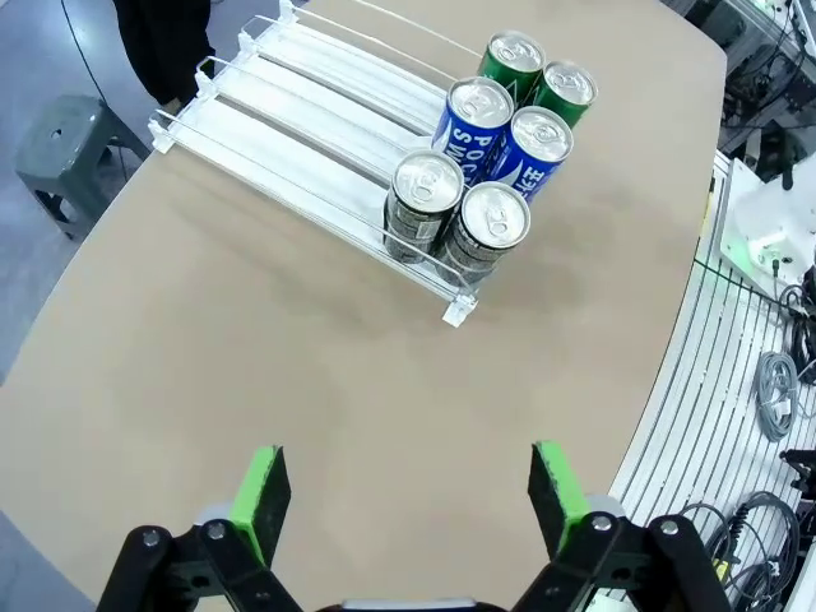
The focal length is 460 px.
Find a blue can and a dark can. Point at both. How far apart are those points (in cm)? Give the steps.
Blue can: pixel (477, 114), depth ~ 32.1 cm
Dark can: pixel (491, 222), depth ~ 32.1 cm
Offset in the image plane ~ 8.5 cm
Depth offset = 32.1 - 32.1 = 0.0 cm
Total distance = sqrt(offset in the image plane**2 + depth offset**2) = sqrt(8.5**2 + 0.0**2) = 8.5 cm
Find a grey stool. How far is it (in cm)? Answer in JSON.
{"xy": [60, 152], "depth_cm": 89.6}
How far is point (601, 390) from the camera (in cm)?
43.6
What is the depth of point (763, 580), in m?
0.51
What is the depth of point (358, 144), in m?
0.45
